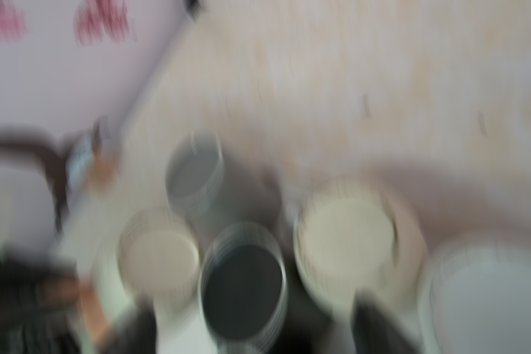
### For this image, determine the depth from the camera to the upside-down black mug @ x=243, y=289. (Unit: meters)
0.213

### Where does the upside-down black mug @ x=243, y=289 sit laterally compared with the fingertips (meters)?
left by 0.005

